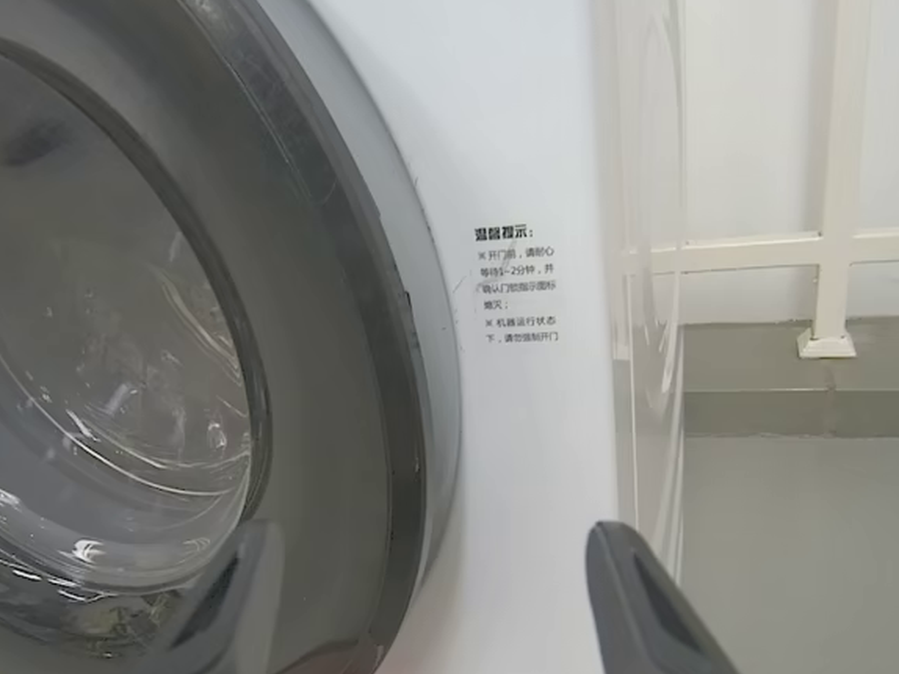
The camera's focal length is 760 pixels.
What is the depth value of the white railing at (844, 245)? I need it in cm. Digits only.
92.0
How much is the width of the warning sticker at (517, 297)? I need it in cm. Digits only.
3.1
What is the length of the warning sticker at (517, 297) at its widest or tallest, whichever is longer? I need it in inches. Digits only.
1.8
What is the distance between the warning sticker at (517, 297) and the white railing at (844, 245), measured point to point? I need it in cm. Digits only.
81.3
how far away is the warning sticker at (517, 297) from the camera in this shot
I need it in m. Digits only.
0.284
